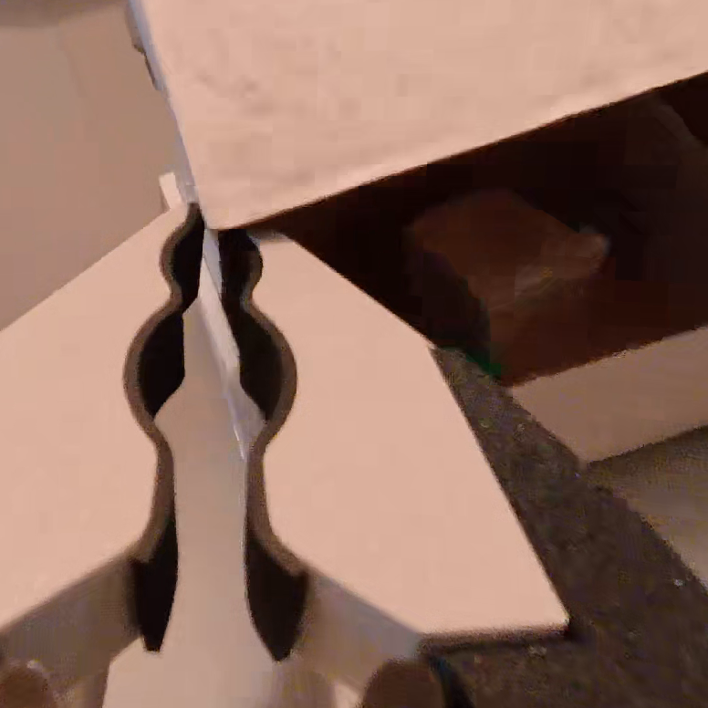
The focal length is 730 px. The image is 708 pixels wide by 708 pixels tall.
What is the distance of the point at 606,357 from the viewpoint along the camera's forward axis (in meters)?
0.18

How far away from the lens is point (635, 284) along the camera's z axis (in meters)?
0.22

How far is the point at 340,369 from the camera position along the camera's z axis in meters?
0.10

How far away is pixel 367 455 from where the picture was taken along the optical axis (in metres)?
0.08

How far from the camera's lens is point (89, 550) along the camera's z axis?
0.07 m

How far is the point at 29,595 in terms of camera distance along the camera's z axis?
64mm

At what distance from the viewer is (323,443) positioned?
85 mm

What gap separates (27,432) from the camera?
3.12 inches

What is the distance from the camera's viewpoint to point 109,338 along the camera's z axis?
0.09m
